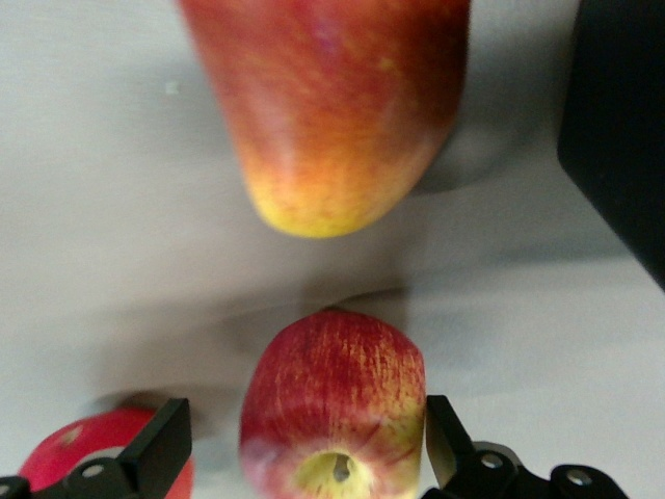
Query: Is the bigger red-yellow fruit @ (x=334, y=103) in excess of 190mm from the lens? True or false?
Result: False.
Query: Checking: how far is the point at (x=615, y=145) from my camera right now in millimetres? Leave out the unit.
Result: 97
Query: Need depth of the point at (x=343, y=140) from the camera. (Unit: millimetres) Leave out the unit.
Result: 83
Query: The point at (x=435, y=186) is less than 57mm from camera, true? True or false?
Result: False.
Query: How much distance separates the camera from the point at (x=513, y=251) in millimetres? Leave out the unit.
Result: 154
Query: How far off is the point at (x=186, y=217) from whoever took this picture in millimetres? Leave out the unit.
Result: 153
Query: the depth at the point at (x=193, y=236) in millimetres? Leave out the unit.
Result: 158
Query: Compute the depth of the point at (x=193, y=166) in camera coordinates. (Unit: millimetres) Leave out the unit.
Result: 143
